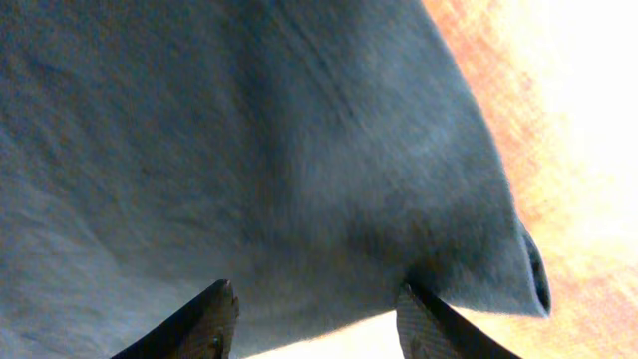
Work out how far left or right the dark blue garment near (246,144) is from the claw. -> Left 0.019 m.
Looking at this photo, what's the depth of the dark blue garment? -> 0.089 m.
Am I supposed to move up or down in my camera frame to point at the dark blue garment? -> Up.
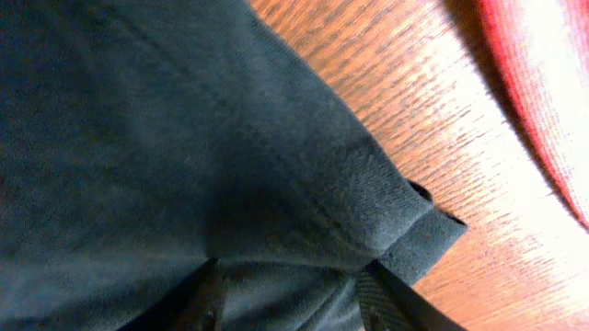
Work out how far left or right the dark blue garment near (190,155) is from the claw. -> Left 0.028 m.
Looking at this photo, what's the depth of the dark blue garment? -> 0.083 m.
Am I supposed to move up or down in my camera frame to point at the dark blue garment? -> Up.
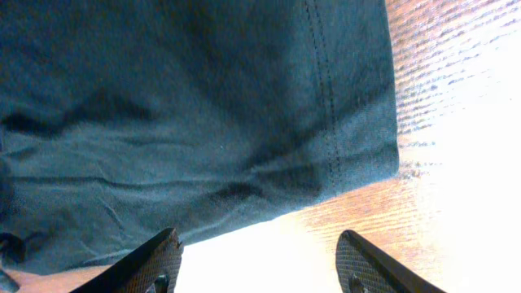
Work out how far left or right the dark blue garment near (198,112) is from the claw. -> Left 0.028 m.
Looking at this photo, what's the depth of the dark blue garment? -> 0.123 m.
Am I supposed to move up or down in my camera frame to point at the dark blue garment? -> Up.
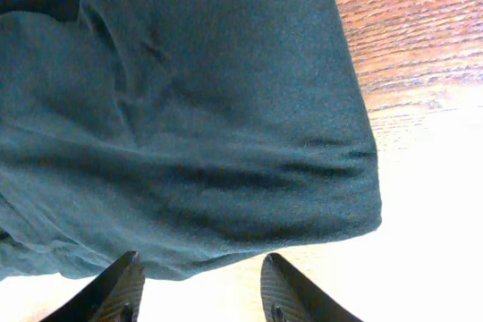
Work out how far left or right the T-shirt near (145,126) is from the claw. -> Left 0.032 m.
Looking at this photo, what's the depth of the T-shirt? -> 0.166 m.
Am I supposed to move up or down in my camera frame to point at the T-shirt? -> Up.
